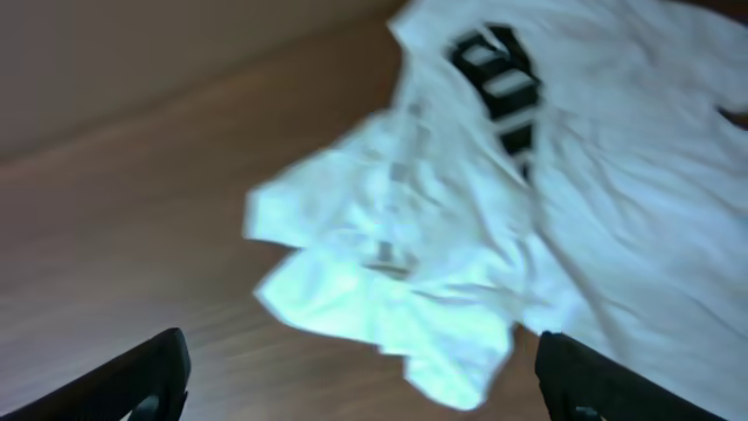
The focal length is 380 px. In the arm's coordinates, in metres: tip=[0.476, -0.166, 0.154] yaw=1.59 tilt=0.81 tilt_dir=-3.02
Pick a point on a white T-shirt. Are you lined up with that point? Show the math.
White T-shirt: at (444, 234)
Going straight down, the gripper lands at: (398, 355)
Gap right in the picture: about 0.033 m
Gap up in the picture: about 0.076 m
Picture right, in the arm's axes = (cos(yaw), sin(yaw)) = (cos(1.59), sin(1.59)) = (-0.019, 1.000)
Picture up, in the arm's axes = (-sin(yaw), cos(yaw)) = (-1.000, -0.019)
Move = gap right * picture right + gap up * picture up = 0.033 * (-0.019, 1.000) + 0.076 * (-1.000, -0.019) = (-0.077, 0.032) m
New position = tip + move = (0.476, -0.166) + (-0.077, 0.032) = (0.399, -0.134) m
Length of the move = sqrt((-0.077)^2 + 0.032^2) = 0.083 m
Lined up (within 0.02 m)? 0.083 >= 0.02, so no
